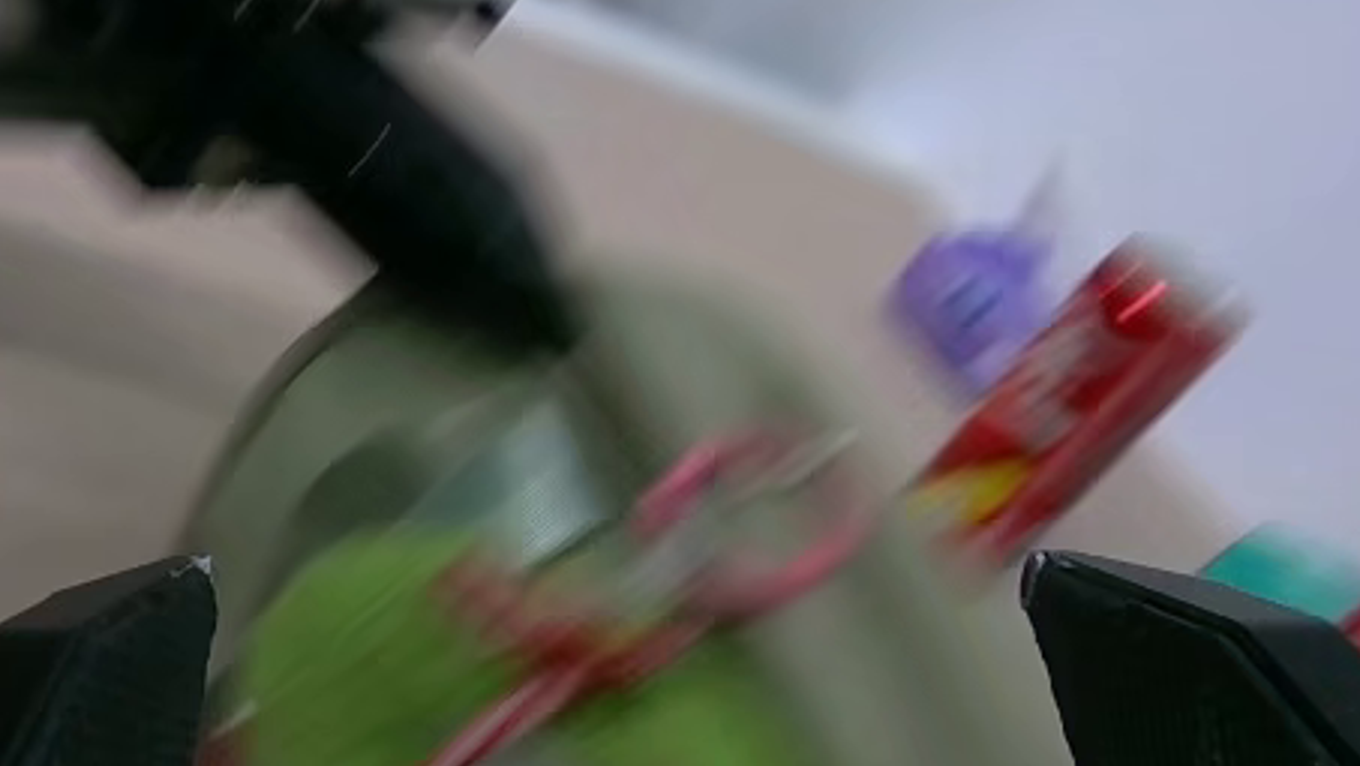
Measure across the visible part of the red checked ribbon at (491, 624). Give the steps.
True size ~ 2.2 cm
Edge pixels: (459, 563), (545, 725)
Size in the image = sqrt((545 - 459)**2 + (725 - 563)**2) = 183 px
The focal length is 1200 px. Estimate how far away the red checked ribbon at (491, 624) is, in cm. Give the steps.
Depth = focal length * true size / size in the image = 1200 * 2.2 / 183 = 14.4 cm
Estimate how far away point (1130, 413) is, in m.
0.437
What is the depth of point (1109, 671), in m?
0.089
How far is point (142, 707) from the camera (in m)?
0.084
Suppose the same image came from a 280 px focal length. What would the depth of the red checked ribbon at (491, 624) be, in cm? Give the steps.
Depth = focal length * true size / size in the image = 280 * 2.2 / 183 = 3.4 cm
